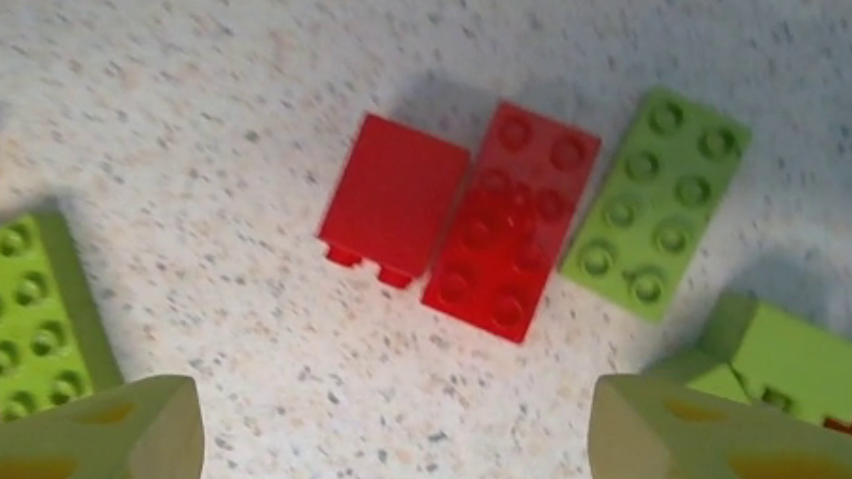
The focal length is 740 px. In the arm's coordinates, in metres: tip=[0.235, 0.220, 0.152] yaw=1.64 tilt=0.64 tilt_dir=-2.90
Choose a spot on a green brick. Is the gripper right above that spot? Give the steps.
Green brick: pixel (631, 252)
Spot straight below the gripper: (451, 324)
Gap right in the picture: about 0.054 m
Gap up in the picture: about 0.020 m
Picture right, in the arm's axes = (cos(yaw), sin(yaw)) = (cos(1.64), sin(1.64)) = (-0.069, 0.998)
Picture up, in the arm's axes = (-sin(yaw), cos(yaw)) = (-0.998, -0.069)
Move = gap right * picture right + gap up * picture up = 0.054 * (-0.069, 0.998) + 0.020 * (-0.998, -0.069) = (-0.024, 0.053) m
Goal = tip + move = (0.235, 0.220) + (-0.024, 0.053) = (0.211, 0.273) m
Distance to move = sqrt((-0.024)^2 + 0.053^2) = 0.058 m
Lined up (within 0.02 m)? 0.058 >= 0.02, so no
